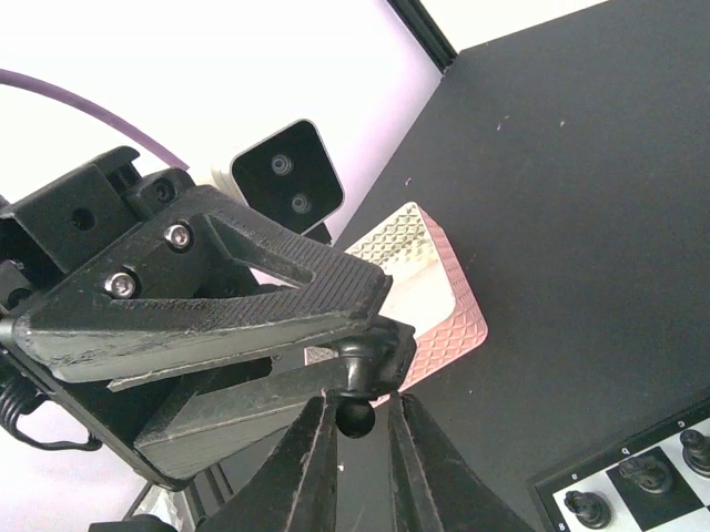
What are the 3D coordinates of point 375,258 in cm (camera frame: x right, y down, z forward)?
(3.0, -1.0, 52.0)

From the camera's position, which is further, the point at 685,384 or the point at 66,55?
the point at 66,55

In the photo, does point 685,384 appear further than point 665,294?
No

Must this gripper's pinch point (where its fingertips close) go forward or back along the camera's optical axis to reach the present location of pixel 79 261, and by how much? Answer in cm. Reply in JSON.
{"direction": "forward", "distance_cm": 2.1}

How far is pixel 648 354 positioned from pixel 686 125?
0.198m

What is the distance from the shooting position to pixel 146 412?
121 millimetres

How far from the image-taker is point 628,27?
45.6 cm

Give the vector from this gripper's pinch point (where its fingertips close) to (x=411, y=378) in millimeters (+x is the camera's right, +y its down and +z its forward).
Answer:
(51, 65, 288)

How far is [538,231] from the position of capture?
1.274 feet

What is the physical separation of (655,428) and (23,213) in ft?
0.975

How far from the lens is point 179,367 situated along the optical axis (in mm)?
96

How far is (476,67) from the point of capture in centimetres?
64.4

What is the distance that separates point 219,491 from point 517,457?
35.9 cm

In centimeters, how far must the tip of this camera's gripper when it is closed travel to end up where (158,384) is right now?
6.5

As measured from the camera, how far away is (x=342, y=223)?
0.702 m

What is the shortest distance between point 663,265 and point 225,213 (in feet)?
0.994

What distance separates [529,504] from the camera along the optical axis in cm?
27.0

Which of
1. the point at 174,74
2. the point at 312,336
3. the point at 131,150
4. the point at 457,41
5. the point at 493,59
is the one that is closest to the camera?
the point at 312,336

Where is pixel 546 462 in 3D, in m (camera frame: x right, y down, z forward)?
(0.126, 0.126, 0.277)

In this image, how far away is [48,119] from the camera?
0.504 metres

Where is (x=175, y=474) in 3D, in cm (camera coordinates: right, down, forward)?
(-4.9, 5.8, 12.1)

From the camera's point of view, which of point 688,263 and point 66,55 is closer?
point 688,263

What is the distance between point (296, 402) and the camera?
0.101 metres

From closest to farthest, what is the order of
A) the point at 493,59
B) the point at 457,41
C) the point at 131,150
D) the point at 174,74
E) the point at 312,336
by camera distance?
the point at 312,336
the point at 131,150
the point at 174,74
the point at 493,59
the point at 457,41

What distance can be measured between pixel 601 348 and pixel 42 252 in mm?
315

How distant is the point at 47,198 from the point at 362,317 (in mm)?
90

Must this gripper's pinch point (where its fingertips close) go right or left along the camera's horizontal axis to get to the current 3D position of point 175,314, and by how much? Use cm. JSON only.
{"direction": "left", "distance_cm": 4.1}
